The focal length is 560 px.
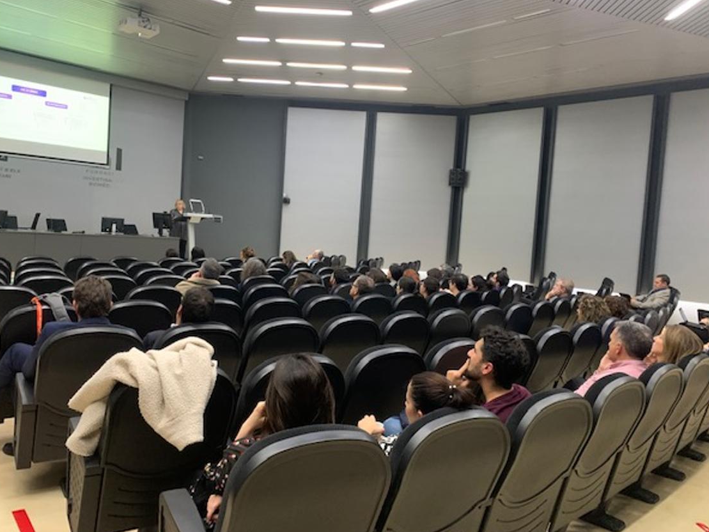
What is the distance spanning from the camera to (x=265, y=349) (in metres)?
3.26

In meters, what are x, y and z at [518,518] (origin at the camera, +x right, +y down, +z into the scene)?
(0.63, 0.96, 2.14)

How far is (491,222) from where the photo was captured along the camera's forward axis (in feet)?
47.0

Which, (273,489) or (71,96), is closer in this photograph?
(273,489)

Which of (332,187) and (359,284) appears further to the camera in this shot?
(332,187)

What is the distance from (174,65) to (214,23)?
10.2 feet

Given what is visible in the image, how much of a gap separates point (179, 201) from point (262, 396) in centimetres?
1119

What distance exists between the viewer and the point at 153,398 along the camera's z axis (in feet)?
5.81

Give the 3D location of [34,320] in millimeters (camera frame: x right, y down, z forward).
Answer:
(-1790, 305, 3078)

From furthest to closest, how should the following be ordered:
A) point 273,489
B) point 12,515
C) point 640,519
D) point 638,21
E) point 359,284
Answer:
point 638,21
point 359,284
point 640,519
point 12,515
point 273,489

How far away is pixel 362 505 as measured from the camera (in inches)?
58.3

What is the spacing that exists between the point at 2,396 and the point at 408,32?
821 centimetres

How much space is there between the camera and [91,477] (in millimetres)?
1934

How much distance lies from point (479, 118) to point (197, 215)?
7.68 metres

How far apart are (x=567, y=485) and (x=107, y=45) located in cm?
1149

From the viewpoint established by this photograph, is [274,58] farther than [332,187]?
No

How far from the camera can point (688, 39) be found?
8.54 m

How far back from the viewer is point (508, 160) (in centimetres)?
1400

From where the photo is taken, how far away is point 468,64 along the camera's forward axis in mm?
10793

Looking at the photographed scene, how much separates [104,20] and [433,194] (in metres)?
8.94

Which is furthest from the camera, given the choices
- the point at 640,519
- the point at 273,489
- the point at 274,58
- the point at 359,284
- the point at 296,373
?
the point at 274,58

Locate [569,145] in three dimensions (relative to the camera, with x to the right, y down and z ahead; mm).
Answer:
(4944, -2776, 12911)

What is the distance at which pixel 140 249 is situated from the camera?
12.0 metres
